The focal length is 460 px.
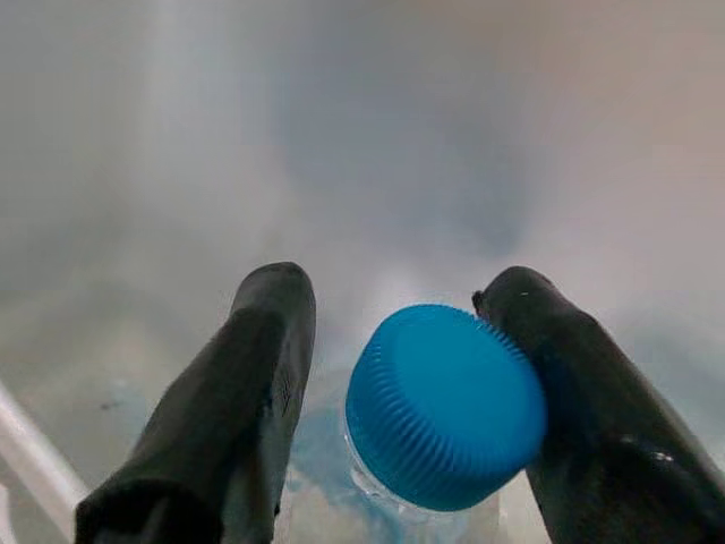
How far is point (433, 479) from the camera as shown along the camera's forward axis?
0.213ft

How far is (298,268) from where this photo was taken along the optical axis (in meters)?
0.098

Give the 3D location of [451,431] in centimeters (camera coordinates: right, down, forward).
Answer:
(1.2, 2.3, 6.4)

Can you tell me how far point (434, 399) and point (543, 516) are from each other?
28mm

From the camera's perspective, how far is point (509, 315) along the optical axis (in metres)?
0.088

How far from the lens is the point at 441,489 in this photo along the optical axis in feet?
0.215

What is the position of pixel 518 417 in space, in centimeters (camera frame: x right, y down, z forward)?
(2.3, 2.2, 6.7)

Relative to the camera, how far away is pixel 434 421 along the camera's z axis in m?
0.064

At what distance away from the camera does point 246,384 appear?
2.47 inches

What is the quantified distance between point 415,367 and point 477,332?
0.014m

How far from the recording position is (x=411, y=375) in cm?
6.8

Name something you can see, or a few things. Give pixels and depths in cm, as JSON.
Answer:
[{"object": "blue cap", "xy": [443, 402], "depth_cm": 6.6}]

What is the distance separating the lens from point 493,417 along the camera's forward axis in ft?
0.218
